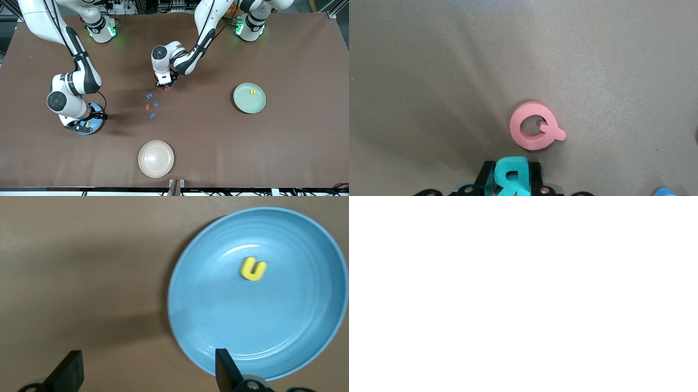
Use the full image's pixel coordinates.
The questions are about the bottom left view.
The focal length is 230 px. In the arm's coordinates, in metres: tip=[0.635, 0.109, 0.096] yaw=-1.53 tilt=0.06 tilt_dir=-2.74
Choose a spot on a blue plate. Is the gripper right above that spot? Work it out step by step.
Blue plate: at (302, 322)
Spot straight below the gripper: (152, 307)
Gap right in the picture ≈ 0.177 m
Gap up in the picture ≈ -0.021 m
Picture right, in the arm's axes = (cos(yaw), sin(yaw)) = (cos(-1.53), sin(-1.53)) = (0.041, -0.999)
Picture up, in the arm's axes = (-sin(yaw), cos(yaw)) = (0.999, 0.041)
Move = gap right * picture right + gap up * picture up = 0.177 * (0.041, -0.999) + (-0.021) * (0.999, 0.041) = (-0.014, -0.178) m
Target = tip + move = (0.635, 0.109) + (-0.014, -0.178) = (0.621, -0.069) m
Distance to move = sqrt((-0.014)^2 + (-0.178)^2) = 0.179 m
Lined up (within 0.02 m)? 0.179 >= 0.02, so no
